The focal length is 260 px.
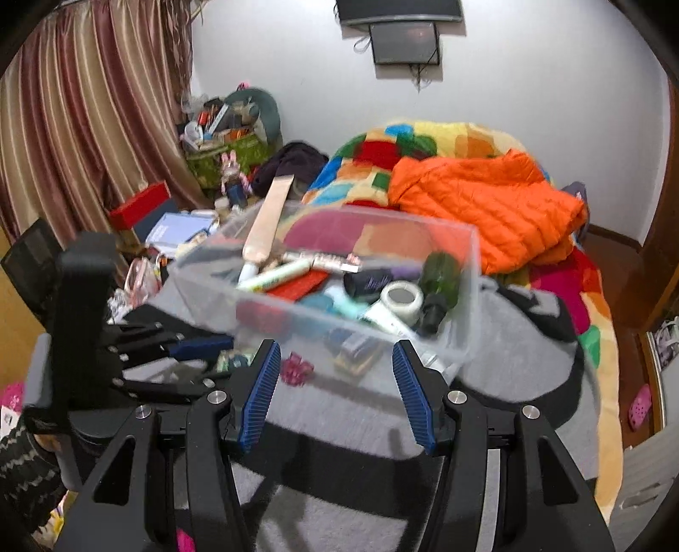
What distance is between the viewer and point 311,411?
0.583 feet

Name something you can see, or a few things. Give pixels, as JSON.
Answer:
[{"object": "teal tape roll", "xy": [317, 302]}]

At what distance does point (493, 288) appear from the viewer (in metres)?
0.244

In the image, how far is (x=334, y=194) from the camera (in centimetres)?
69.4

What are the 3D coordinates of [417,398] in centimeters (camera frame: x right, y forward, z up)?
(2.9, 8.1, -4.0)

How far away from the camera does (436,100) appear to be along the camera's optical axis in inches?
48.61

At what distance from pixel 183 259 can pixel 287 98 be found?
1.836 meters

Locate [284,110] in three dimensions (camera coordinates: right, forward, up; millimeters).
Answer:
(-355, 1591, 1251)

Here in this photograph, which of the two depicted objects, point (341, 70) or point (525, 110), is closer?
point (525, 110)

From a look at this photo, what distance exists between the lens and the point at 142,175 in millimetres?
1329

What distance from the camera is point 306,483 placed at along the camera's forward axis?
133 mm

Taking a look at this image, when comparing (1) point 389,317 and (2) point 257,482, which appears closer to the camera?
(2) point 257,482

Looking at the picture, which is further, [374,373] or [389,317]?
[389,317]

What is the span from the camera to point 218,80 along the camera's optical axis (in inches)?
59.06

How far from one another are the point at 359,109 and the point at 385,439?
180.7 centimetres

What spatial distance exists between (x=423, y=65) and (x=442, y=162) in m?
1.177

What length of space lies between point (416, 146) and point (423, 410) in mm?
876

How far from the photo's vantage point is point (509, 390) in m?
0.166
